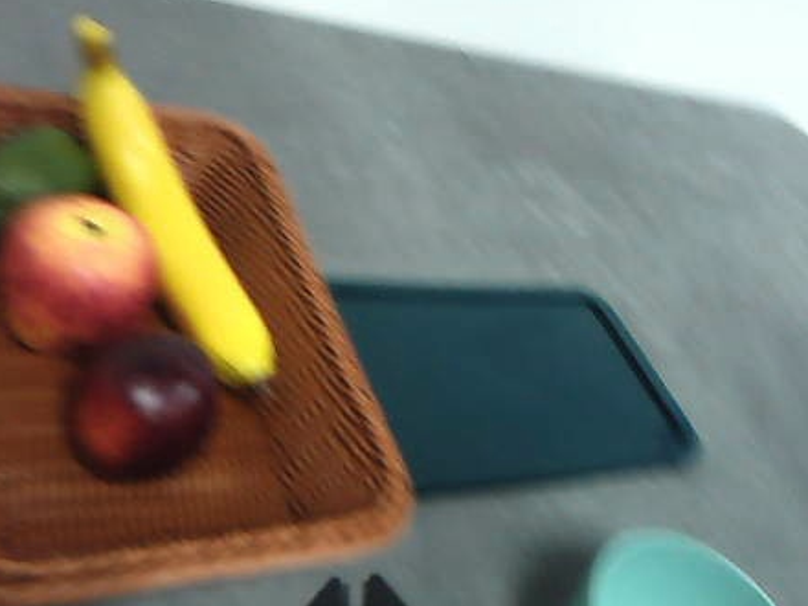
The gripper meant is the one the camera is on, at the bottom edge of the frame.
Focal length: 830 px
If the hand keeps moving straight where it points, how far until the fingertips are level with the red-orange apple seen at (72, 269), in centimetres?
Roughly 25.1 centimetres.
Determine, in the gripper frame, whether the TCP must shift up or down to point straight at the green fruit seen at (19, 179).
For pointing at the green fruit seen at (19, 179), the required vertical shift in the gripper's own frame is up.
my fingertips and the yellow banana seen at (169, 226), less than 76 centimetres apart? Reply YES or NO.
YES.
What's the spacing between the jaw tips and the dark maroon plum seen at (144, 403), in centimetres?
Close to 23.2 centimetres.
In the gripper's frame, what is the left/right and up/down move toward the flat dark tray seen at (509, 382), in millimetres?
Move the gripper 97 millimetres right and 105 millimetres down.
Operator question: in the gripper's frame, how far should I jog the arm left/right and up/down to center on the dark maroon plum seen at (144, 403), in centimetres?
It's 8.7 centimetres left and 4.7 centimetres down.
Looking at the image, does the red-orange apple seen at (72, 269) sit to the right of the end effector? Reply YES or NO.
NO.
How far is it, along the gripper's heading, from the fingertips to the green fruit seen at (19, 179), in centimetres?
Approximately 30.3 centimetres.
